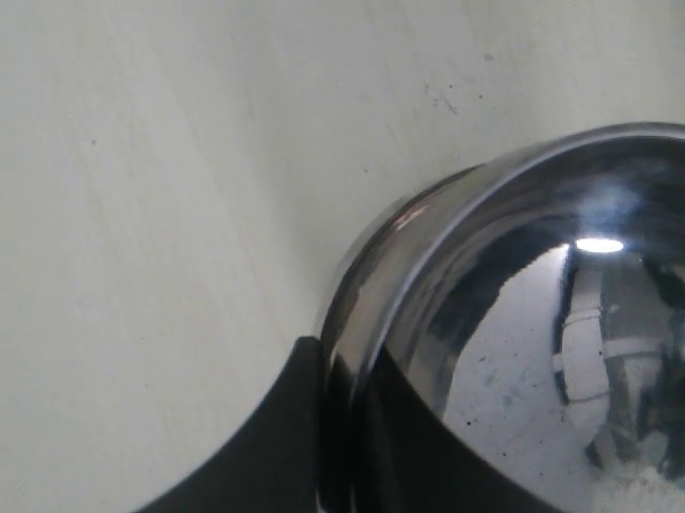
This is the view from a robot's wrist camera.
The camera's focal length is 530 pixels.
the spot at <65, 315> z distance from camera = 20 centimetres.
the spot at <86, 156> z distance from camera = 20 centimetres.
the spot at <375, 461> z distance from camera = 7 centimetres.
the spot at <405, 73> z distance from camera = 22 centimetres.
the spot at <52, 173> z distance from camera = 20 centimetres.
